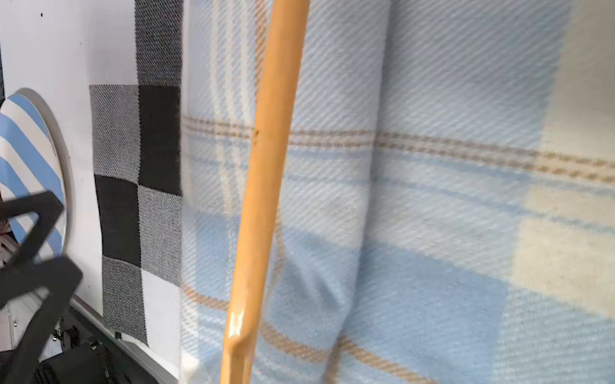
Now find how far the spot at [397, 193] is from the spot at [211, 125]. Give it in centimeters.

Straight line: 9.6 centimeters.

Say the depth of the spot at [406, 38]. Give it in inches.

Looks like 7.5 inches.

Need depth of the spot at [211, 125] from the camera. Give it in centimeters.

I'd estimate 22.2 centimeters.

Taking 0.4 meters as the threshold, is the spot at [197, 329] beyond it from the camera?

No.

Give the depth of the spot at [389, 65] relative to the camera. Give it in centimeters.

Approximately 19.4 centimeters.

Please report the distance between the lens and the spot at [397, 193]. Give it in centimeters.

About 19.9 centimeters from the camera.

